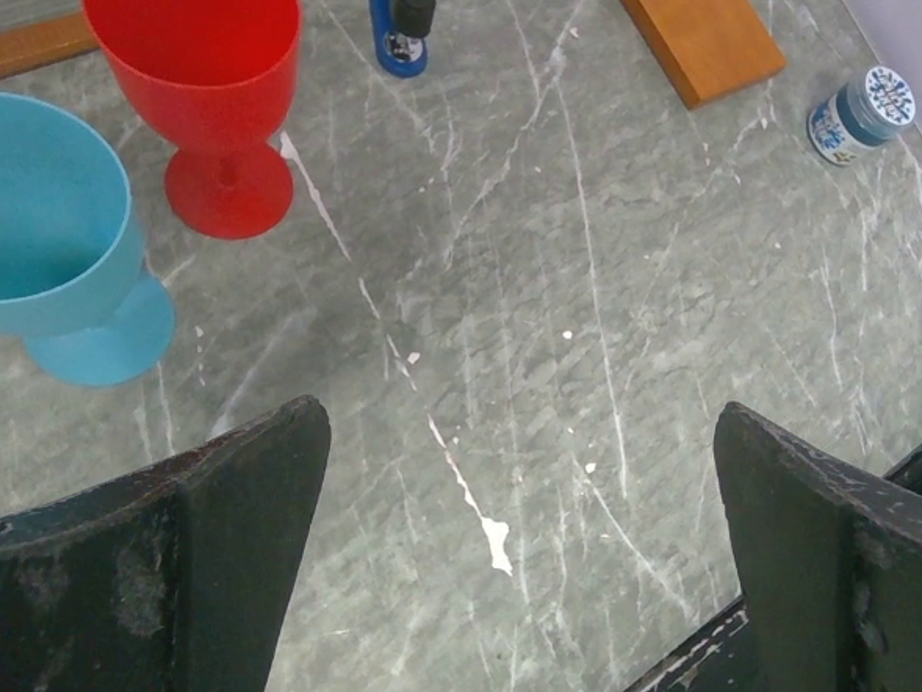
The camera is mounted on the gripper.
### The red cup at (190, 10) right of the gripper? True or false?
false

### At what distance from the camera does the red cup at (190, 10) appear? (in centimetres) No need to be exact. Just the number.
32

